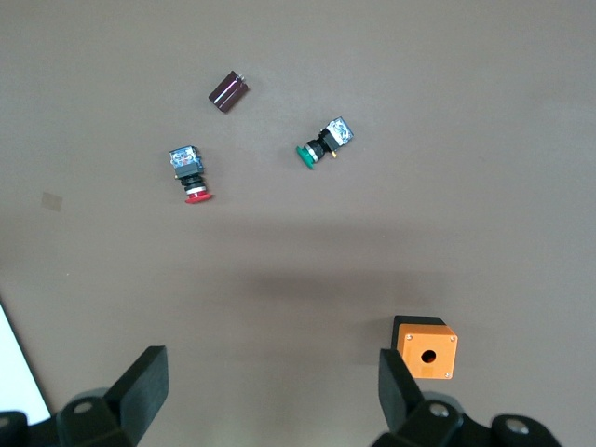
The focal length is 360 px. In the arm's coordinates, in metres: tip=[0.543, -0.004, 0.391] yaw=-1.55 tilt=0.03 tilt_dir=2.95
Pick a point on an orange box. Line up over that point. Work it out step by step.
Orange box: pixel (425, 342)
Where the gripper would land: (292, 225)
Offset right in the image ≈ 0.194 m
Offset up in the image ≈ -0.168 m
Image right, in the arm's axes = (cos(yaw), sin(yaw)) = (cos(-1.55), sin(-1.55)) = (0.021, -1.000)
Image up, in the arm's axes = (-sin(yaw), cos(yaw)) = (1.000, 0.021)
Move = offset right × image right + offset up × image up = 0.194 × (0.021, -1.000) + (-0.168) × (1.000, 0.021) = (-0.164, -0.198) m
Target = tip + move = (0.543, -0.004) + (-0.164, -0.198) = (0.379, -0.202) m
Distance to move = √((-0.164)² + (-0.198)²) = 0.257 m
Lined up already (within 0.02 m)? 0.257 ≥ 0.02, so no
